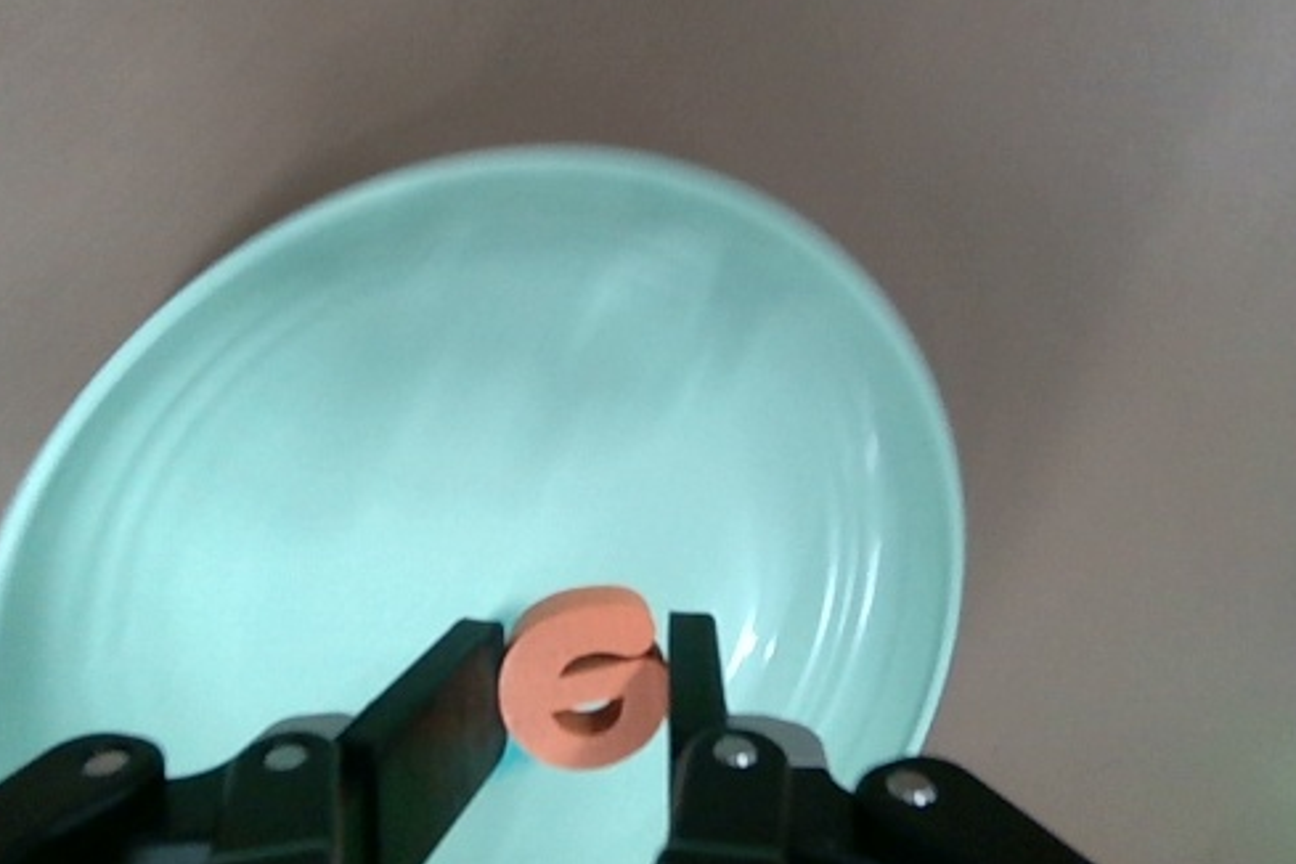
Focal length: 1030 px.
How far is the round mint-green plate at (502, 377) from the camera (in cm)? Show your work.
Actual size ~ 18.0 cm
Edge pixels: (26, 478), (951, 459)
Apparent size = sqrt((951 - 26)**2 + (478 - 459)**2) = 925 px
Depth = focal length * actual size / apparent size = 1030 * 18.0 / 925 = 20.0 cm
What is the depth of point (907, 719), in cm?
24.4
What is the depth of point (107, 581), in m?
0.18
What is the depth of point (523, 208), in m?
0.19
